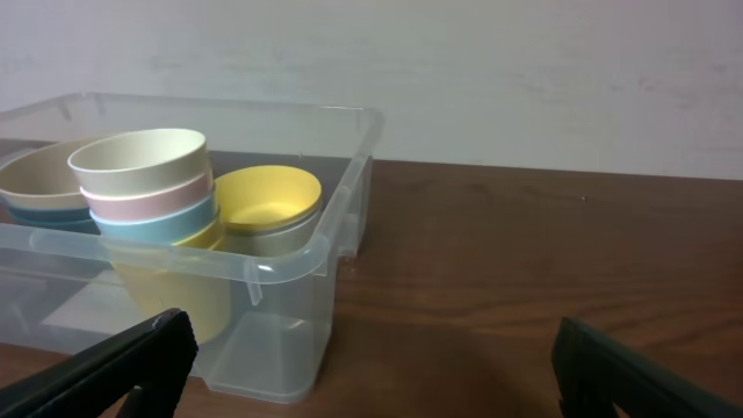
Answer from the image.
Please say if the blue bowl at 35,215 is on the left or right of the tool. Left.
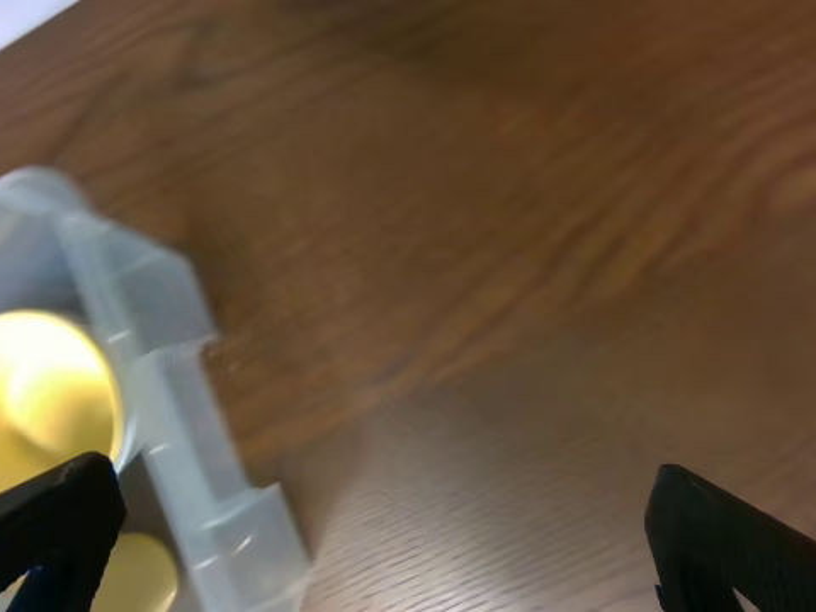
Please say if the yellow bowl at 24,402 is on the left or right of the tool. Left.
